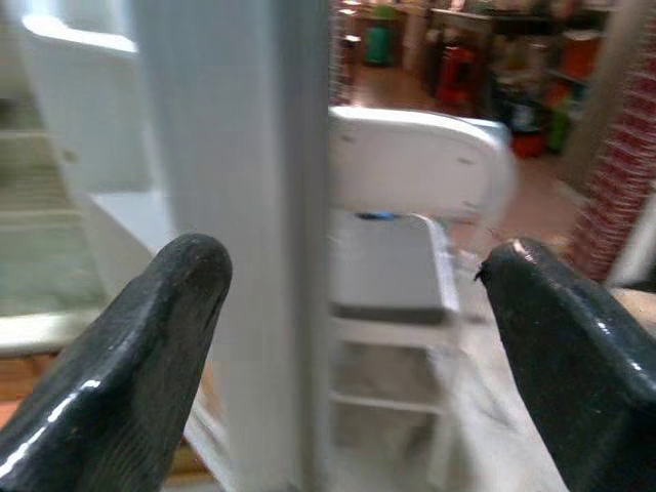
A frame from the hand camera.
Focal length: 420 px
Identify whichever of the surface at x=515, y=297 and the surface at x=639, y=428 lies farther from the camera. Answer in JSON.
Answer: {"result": "surface at x=515, y=297"}
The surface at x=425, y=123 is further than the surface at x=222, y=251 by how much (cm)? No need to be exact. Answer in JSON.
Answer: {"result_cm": 36}
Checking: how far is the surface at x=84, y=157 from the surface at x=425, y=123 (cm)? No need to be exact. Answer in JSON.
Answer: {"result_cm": 45}
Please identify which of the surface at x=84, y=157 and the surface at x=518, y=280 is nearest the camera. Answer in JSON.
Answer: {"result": "surface at x=518, y=280"}
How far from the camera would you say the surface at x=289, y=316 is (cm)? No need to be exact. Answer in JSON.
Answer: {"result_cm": 39}
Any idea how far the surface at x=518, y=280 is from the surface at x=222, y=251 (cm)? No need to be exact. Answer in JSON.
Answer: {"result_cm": 7}
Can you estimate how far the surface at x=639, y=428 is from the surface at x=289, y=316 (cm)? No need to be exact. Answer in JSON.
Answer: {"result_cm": 35}
